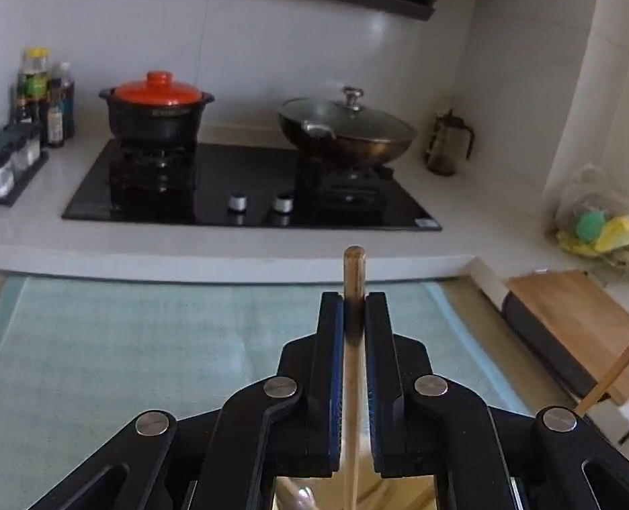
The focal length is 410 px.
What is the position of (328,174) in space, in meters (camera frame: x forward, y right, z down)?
(0.871, 0.030, -0.172)

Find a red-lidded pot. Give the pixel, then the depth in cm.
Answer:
(154, 111), 70.0 cm

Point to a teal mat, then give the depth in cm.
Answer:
[117, 360], 49.1 cm

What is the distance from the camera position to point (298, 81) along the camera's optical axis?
41.61 inches

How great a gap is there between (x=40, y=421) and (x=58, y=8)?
0.957 meters

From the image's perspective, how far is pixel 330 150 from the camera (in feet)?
2.619

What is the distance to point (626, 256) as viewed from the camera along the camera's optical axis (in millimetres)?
759

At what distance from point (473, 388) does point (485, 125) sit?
2.530 ft

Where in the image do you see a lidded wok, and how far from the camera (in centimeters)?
(346, 135), 75.6 centimeters

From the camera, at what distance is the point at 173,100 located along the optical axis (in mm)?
713

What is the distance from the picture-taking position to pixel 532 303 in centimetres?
62.1

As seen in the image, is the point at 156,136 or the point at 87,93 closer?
the point at 156,136

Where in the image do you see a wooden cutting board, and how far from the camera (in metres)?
(587,333), 0.551 metres

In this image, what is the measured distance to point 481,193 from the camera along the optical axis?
1060 millimetres

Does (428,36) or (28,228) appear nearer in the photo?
(28,228)

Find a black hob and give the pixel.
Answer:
(252,192)

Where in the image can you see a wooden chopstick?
(353, 427)

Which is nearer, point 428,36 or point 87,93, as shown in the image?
point 87,93

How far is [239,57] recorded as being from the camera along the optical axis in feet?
3.224

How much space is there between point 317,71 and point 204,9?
1.163 feet

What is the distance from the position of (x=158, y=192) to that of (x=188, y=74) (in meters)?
0.404

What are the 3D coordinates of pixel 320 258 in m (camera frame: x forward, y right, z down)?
(0.681, 0.010, 0.006)

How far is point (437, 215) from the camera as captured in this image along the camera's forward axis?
2.933 ft
